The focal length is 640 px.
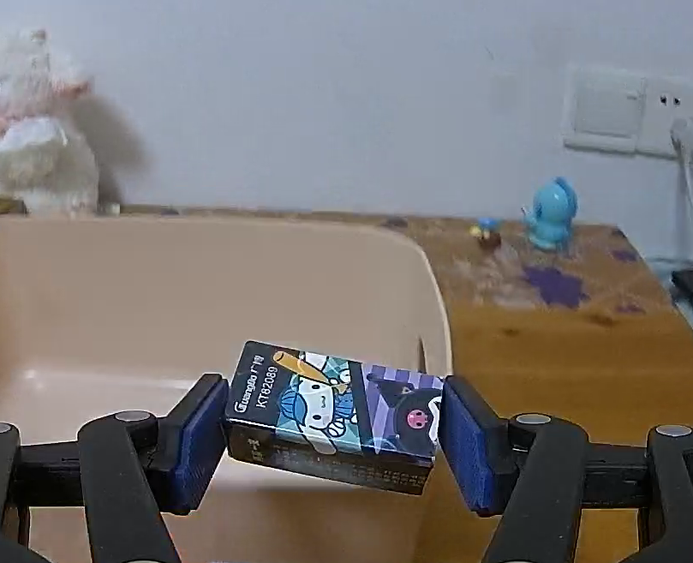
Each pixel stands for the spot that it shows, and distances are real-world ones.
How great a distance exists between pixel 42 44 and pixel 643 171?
62.7 centimetres

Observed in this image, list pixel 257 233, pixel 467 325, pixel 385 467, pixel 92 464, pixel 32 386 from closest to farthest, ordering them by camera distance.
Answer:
pixel 92 464 → pixel 385 467 → pixel 257 233 → pixel 32 386 → pixel 467 325

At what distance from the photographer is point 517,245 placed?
0.602 metres

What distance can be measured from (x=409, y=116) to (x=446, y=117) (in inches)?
1.49

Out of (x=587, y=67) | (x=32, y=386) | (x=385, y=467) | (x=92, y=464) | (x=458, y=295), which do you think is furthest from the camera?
(x=587, y=67)

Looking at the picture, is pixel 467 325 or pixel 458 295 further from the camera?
pixel 458 295

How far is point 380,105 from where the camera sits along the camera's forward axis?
615 mm

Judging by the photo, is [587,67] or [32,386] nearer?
[32,386]

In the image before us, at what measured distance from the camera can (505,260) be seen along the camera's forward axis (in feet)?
1.871

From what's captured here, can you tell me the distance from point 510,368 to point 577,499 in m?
0.360

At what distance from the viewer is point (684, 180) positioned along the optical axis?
631mm

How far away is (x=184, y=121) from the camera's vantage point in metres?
0.632

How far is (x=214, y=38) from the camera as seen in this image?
1.939ft

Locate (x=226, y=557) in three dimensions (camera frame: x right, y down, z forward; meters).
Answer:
(-0.039, 0.092, 0.196)

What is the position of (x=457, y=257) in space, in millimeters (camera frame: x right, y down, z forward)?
(100, -21, 573)

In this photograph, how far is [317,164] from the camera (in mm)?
648

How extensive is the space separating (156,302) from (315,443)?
0.878 ft

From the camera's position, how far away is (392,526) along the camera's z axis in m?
0.197

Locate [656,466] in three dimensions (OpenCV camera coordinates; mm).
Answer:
(44, 27, 80)

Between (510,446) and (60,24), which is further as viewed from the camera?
(60,24)

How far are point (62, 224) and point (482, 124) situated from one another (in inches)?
16.73

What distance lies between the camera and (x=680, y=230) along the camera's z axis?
0.657 meters

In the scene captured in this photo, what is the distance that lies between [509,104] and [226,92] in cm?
28.4
